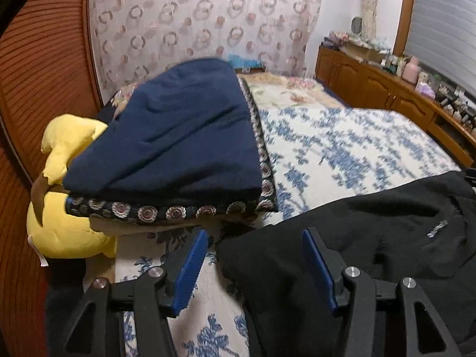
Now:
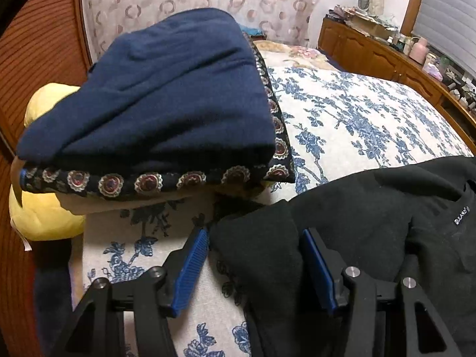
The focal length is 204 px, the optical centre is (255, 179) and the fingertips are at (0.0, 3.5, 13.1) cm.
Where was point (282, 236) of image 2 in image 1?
[270, 250]
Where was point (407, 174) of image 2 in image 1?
[381, 199]
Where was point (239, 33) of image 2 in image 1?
[237, 87]
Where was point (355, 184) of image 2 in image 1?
[329, 211]
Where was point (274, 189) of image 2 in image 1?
[266, 217]
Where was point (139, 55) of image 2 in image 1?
[156, 107]
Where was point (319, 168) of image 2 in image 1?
[303, 200]
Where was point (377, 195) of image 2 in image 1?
[349, 219]
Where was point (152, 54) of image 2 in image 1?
[167, 107]
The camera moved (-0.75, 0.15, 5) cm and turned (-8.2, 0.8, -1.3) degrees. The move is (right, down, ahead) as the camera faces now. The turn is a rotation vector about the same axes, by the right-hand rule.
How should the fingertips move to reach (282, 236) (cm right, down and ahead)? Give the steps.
Same point in image 1: (270, 250)
Lens distortion: small
Without the rotation = (270, 250) rotated by (8.2, -0.8, 1.3) degrees = (265, 219)
Shift in x = 265 - 282 = -17 px
Pixels from centre = 265 - 255 = 10 px
Depth = (focal length * move right - pixels from centre * move ahead) / shift = (204 * (-0.75) - 10 * 5) / (-17) = (-153 - 50) / (-17) = -203 / (-17) = 11.9 cm
Right of the camera ≈ 1.6 cm
Down from the camera ≈ 3.5 cm
From the fingertips = (right, down, depth) - fingertips = (1.6, 3.5, 11.9) - (0.0, 3.5, 13.1) = (1.6, 0.0, -1.2) cm
Would the fingertips close on that exact spot? yes
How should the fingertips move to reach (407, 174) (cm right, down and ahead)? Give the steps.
Same point in image 1: (381, 199)
Lens distortion: too large to triangulate
Depth ≈ 15.2 cm
Right of the camera ≈ 14.2 cm
Down from the camera ≈ -0.4 cm
From the fingertips = (right, down, depth) - fingertips = (14.2, -0.4, 15.2) - (0.0, 3.5, 13.1) = (14.2, -3.9, 2.1) cm
Would the fingertips close on that exact spot? no
